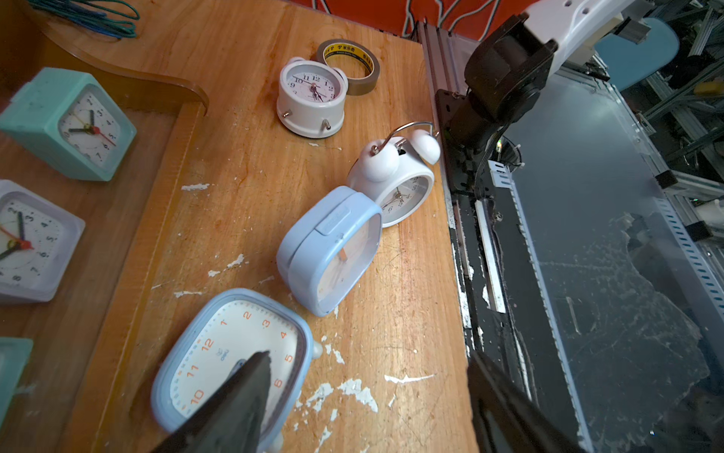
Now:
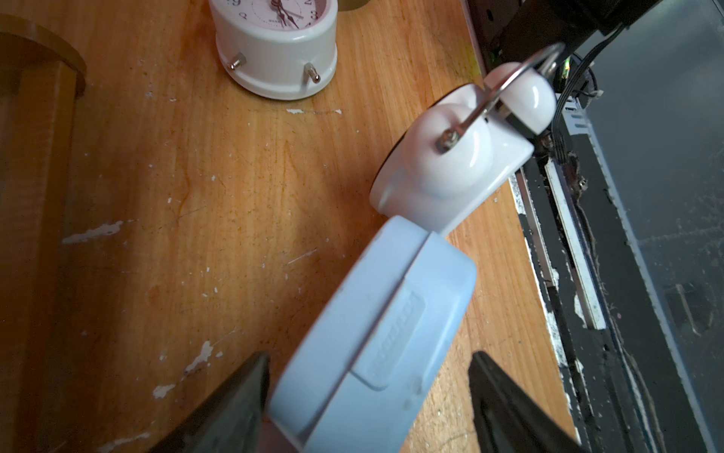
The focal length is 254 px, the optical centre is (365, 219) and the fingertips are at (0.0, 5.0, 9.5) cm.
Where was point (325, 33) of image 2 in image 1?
[338, 105]
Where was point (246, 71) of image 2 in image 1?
[290, 119]
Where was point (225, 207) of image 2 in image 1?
[265, 187]
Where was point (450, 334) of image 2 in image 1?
[361, 223]
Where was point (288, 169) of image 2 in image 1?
[304, 174]
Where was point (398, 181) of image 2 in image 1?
[356, 175]
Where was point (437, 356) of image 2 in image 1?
[352, 228]
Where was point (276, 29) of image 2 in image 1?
[311, 100]
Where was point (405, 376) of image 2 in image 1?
[337, 232]
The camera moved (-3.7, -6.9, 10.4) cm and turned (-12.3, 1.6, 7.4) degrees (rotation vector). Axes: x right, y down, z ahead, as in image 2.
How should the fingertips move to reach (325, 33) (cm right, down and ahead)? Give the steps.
In image 1: (338, 105)
Lens distortion: small, but non-square pixels can throw off triangulation
Depth ≈ 16.9 cm
Right of the camera ≈ -2.7 cm
Down from the camera ≈ -11.6 cm
From the fingertips = (right, down, depth) - fingertips = (-2.7, -11.6, 16.9) - (0.0, 5.0, 9.5) = (-2.7, -16.6, 7.4) cm
Between the fingers? no
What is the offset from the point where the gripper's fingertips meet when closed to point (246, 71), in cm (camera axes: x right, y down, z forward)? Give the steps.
In image 1: (290, 119)
Lens distortion: small, but non-square pixels can throw off triangulation
Depth ≈ 17.4 cm
Right of the camera ≈ -8.2 cm
Down from the camera ≈ -9.5 cm
From the fingertips = (right, down, depth) - fingertips = (-8.2, -9.5, 17.4) - (0.0, 5.0, 9.5) = (-8.2, -14.5, 7.9) cm
Between the fingers? no
